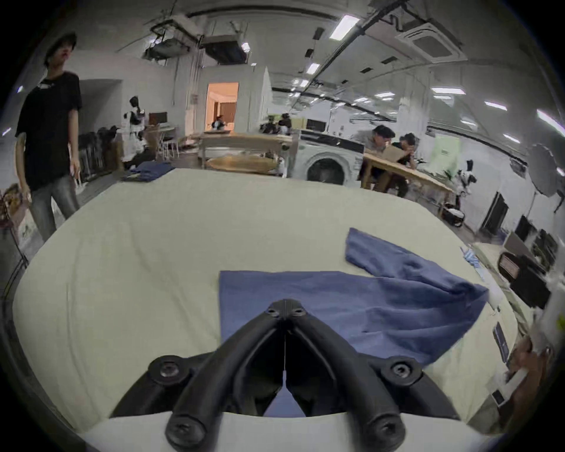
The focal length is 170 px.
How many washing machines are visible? Just one.
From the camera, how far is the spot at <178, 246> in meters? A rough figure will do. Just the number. 0.34
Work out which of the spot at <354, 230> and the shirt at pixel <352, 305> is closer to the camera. shirt at pixel <352, 305>
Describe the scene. A black gripper reaches over a large pale table with a blue-grey cloth garment spread on it. Behind it is a large workshop-like room with wooden tables, a white front-loading washing machine and people in the background. A figure in a black T-shirt, jeans and a dark cap stands at the left.
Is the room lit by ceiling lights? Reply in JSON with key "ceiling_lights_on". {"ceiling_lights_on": true}
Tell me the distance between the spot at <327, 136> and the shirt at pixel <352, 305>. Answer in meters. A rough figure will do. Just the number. 1.27
